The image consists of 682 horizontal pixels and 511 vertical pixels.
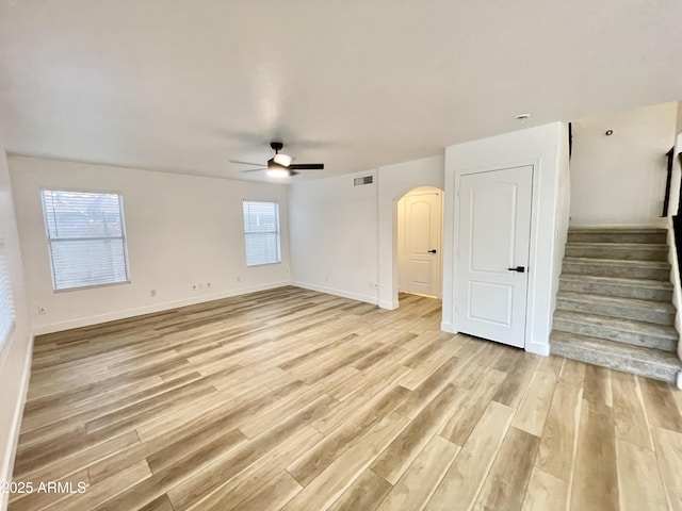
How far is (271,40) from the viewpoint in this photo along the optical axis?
1.64 m

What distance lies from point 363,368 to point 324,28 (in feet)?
9.59

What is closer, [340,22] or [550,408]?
[340,22]

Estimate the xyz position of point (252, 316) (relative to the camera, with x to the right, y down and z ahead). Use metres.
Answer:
(-1.54, 1.06, 4.88)

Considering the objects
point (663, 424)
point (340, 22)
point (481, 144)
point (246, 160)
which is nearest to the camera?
point (340, 22)

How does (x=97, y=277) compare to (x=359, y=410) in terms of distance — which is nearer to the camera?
(x=359, y=410)

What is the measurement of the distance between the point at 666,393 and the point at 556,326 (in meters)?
1.05

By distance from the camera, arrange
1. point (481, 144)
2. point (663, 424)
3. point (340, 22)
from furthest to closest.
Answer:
point (481, 144)
point (663, 424)
point (340, 22)

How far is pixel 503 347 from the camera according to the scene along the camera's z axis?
11.5ft

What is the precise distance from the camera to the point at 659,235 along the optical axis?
3.80 meters

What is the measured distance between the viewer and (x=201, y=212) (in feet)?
18.9

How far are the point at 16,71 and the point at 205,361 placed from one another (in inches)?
114

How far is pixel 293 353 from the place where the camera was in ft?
11.3

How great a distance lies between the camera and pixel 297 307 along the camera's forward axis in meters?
5.41

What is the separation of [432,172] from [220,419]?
411 centimetres

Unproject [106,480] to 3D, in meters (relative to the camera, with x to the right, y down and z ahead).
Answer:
(-1.45, 1.39, 1.74)

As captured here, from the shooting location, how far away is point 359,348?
3549 mm

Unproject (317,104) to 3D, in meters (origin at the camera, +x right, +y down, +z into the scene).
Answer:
(-0.21, -1.34, 2.51)

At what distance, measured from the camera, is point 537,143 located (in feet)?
10.2

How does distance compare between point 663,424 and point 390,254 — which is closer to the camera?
point 663,424

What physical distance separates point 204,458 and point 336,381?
127cm

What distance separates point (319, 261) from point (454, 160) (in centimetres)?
374

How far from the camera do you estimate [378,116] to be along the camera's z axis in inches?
110
